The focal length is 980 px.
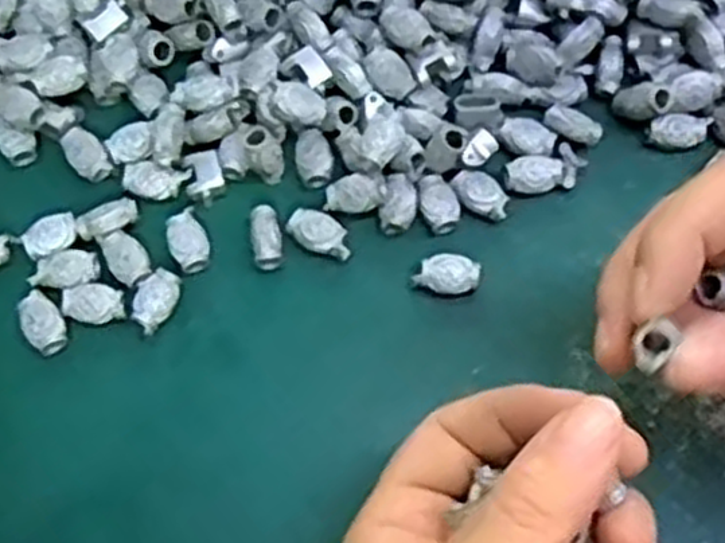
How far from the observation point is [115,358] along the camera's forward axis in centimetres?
31.0

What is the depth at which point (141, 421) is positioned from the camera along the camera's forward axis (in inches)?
12.00

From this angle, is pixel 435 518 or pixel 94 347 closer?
pixel 435 518

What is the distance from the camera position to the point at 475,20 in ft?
1.10

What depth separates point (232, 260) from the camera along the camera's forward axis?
1.050 feet

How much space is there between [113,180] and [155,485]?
0.10 meters

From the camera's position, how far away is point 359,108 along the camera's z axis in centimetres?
32.8

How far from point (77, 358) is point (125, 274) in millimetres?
30

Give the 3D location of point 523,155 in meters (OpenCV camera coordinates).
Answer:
(0.054, -0.039, 0.333)

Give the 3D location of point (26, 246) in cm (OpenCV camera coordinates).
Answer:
(-10.9, -0.8, 31.6)

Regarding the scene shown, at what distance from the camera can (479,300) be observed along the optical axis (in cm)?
32.0

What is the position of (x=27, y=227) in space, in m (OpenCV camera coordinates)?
(-0.111, -0.015, 0.325)

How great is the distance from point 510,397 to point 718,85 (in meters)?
0.15

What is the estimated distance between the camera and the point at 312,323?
0.31m

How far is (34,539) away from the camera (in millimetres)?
295

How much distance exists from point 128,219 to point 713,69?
0.20 metres

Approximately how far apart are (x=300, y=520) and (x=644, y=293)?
128mm

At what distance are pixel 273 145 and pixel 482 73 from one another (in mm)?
76

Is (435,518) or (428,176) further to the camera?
(428,176)

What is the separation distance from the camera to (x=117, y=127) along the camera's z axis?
13.36 inches
